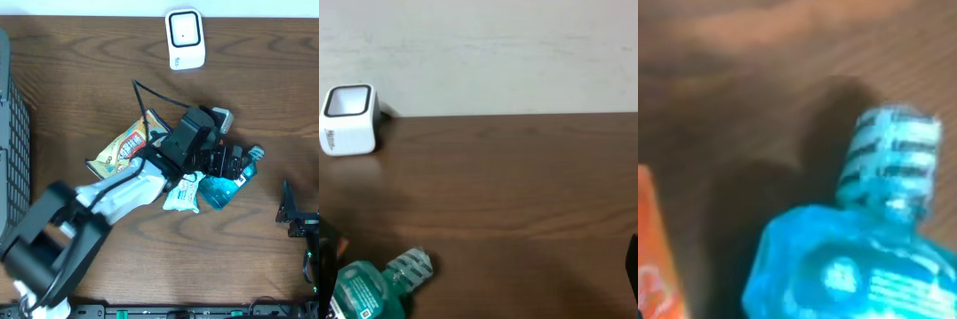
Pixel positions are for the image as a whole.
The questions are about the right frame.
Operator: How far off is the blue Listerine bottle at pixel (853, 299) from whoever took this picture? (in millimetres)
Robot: 140 mm
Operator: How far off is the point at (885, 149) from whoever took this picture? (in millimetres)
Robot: 162 mm
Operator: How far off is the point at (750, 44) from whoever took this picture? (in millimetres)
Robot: 188 mm
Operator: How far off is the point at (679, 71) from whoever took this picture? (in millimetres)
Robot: 175 mm
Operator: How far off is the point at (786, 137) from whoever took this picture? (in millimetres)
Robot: 186 mm
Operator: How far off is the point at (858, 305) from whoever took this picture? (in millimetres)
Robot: 140 mm
